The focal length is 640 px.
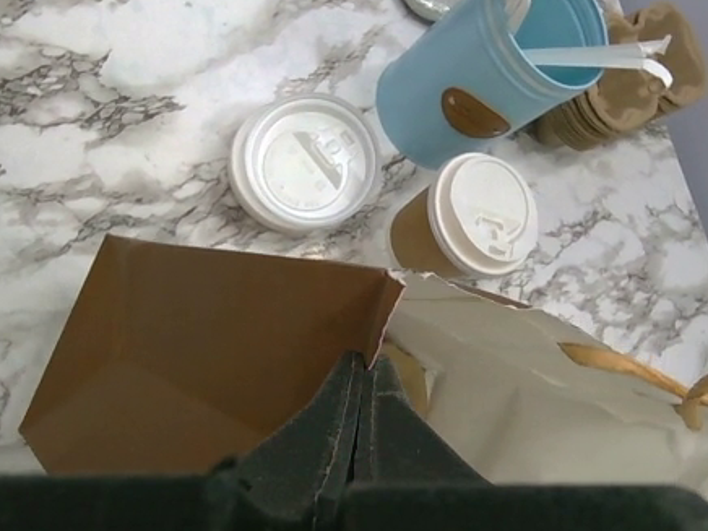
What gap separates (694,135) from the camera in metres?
0.753

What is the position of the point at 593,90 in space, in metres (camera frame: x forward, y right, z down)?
(0.539, 0.207, -0.151)

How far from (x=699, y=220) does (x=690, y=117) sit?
12.7 centimetres

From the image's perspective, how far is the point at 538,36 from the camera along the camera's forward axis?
1.613 feet

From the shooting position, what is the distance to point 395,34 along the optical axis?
565mm

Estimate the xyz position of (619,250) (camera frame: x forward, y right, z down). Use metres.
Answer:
(0.644, 0.276, -0.015)

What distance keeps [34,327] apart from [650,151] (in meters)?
0.640

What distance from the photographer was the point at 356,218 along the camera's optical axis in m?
0.504

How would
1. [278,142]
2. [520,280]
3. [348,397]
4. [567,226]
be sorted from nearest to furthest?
[348,397] < [278,142] < [520,280] < [567,226]

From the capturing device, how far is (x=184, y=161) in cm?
44.9

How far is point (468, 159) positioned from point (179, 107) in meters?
0.205

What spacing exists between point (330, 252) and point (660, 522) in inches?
18.02

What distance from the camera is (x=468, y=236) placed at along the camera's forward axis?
417mm

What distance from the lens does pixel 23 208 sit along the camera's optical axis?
0.396 metres

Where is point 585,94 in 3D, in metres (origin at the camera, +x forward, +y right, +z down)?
(0.539, 0.199, -0.146)

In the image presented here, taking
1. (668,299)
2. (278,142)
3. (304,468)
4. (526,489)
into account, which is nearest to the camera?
(526,489)

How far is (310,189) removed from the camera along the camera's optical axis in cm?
44.8

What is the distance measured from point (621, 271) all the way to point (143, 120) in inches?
18.57

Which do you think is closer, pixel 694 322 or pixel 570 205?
pixel 570 205

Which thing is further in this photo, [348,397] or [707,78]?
[707,78]

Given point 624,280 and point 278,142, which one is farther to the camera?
point 624,280

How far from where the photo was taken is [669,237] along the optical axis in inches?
27.14

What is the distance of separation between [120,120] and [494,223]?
0.261 metres
